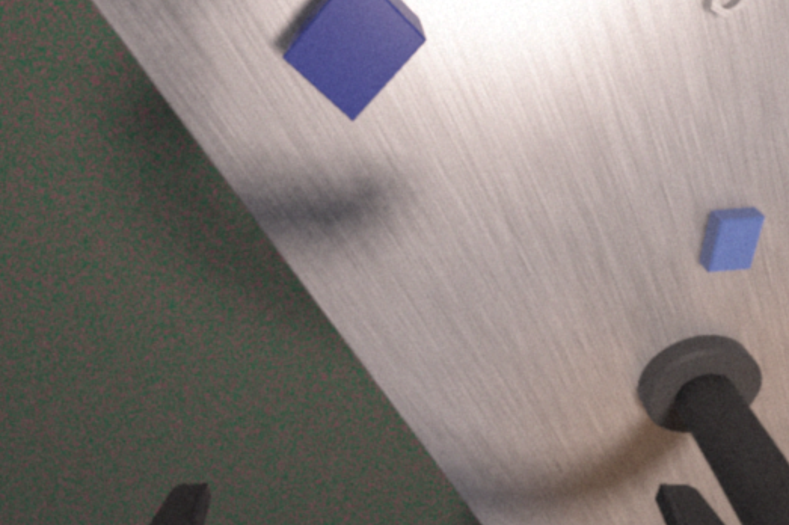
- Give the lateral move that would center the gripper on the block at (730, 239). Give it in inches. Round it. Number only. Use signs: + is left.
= -9
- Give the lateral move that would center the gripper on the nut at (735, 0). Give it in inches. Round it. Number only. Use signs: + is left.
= -7
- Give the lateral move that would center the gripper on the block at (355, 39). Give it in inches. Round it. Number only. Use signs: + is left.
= +1
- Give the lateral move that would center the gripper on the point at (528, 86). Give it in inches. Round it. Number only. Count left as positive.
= -3
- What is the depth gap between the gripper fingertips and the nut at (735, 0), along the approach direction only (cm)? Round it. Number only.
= 29
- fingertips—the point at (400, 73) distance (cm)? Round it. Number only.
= 30
